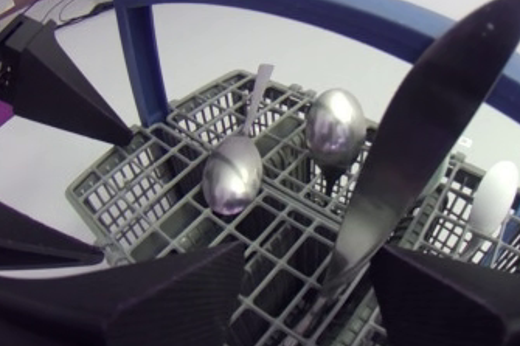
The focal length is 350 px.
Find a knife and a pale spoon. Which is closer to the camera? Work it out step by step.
Knife: pixel (427, 114), depth: about 6.8 cm
Pale spoon: pixel (497, 191), depth: about 13.6 cm
Depths: 6.8 < 13.6
Closer: knife
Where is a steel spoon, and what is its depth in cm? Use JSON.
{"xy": [233, 179], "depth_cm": 15.8}
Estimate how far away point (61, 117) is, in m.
0.15
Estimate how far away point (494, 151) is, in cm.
36.3
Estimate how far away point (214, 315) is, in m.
0.09
